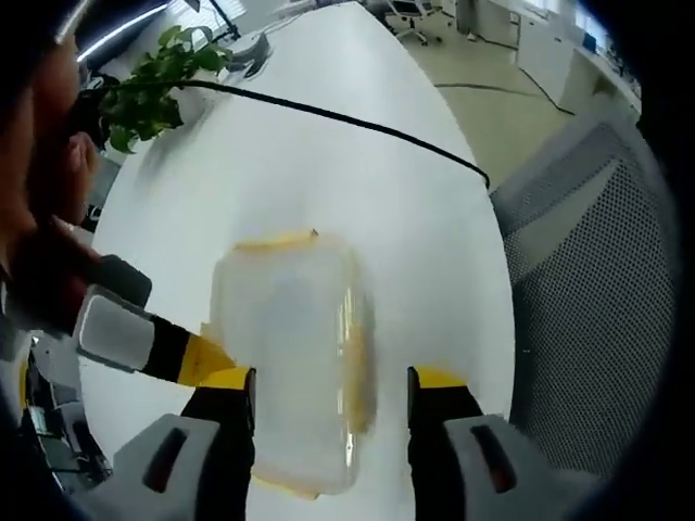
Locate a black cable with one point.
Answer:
(359, 122)

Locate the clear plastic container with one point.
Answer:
(291, 358)

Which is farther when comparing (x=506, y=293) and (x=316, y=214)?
(x=316, y=214)

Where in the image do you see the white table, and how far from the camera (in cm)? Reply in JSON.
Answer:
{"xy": [326, 141], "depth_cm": 26.8}

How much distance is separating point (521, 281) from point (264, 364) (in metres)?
0.27

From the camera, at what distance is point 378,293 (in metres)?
0.20

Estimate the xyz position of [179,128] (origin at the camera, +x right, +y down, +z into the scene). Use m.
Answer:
(-0.479, -0.393, 0.462)

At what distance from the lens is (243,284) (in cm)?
23.3

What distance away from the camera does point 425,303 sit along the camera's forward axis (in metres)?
0.18

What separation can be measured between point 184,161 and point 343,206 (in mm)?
401

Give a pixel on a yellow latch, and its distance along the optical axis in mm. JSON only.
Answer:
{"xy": [277, 241], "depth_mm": 238}

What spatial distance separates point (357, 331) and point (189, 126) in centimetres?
65.0

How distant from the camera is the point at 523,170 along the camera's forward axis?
0.489ft

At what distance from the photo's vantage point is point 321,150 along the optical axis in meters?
0.26

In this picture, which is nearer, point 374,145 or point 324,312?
point 324,312

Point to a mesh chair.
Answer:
[592, 293]

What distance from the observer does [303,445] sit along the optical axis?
0.17 meters

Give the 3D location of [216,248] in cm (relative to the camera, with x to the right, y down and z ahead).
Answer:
(-16.0, -1.8, 26.1)

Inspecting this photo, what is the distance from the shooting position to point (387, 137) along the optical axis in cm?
24.8

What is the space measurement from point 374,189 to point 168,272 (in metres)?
0.32

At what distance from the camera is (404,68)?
294 mm

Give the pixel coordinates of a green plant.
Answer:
(152, 87)

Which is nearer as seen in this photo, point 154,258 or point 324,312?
point 324,312
